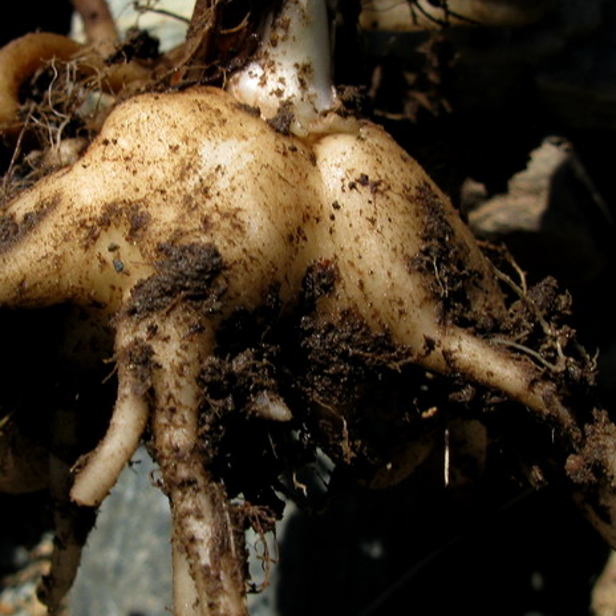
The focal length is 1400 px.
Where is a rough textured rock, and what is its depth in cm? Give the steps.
Location: (547, 217)
Opposite edges: (522, 171), (584, 282)
Size in pixels = √((584 − 522)² + (282 − 171)²) = 127 px
Real size ≈ 1.4 cm
Distance from the camera = focal length × real size ÷ size in pixels = 1400 × 1.4 ÷ 127 = 15.4 cm
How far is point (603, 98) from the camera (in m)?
0.153
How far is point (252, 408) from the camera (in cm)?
11.9
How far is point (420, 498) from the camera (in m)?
0.165
